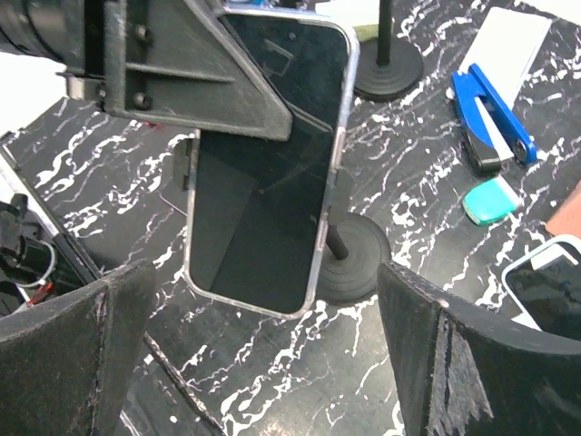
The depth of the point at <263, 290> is 0.206 m.
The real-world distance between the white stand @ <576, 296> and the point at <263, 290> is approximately 0.280 m.
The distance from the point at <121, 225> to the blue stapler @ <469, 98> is 0.495 m.
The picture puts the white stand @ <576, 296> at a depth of 0.326 m.
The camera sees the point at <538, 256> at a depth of 0.344 m.
